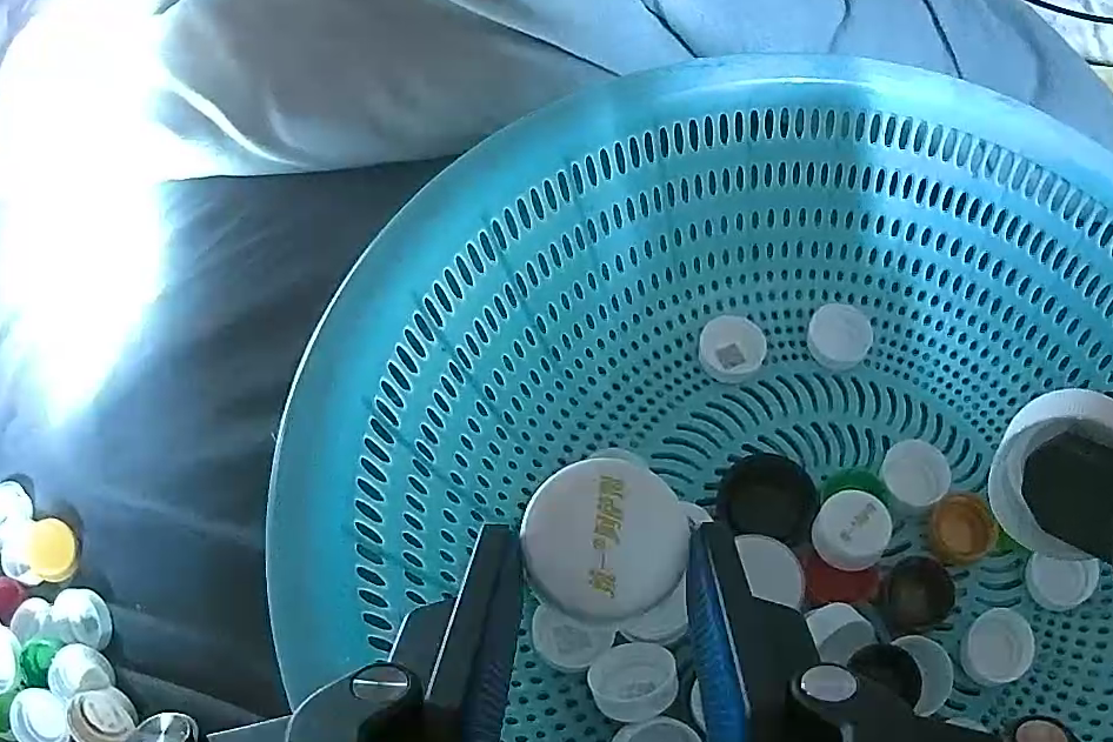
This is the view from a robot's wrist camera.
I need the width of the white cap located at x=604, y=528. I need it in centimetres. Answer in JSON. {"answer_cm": 2.8}
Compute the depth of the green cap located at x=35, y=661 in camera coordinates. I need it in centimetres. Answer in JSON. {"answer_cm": 22.3}
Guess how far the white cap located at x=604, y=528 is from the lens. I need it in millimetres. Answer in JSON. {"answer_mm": 121}
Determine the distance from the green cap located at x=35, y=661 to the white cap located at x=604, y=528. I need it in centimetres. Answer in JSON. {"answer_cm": 28.3}
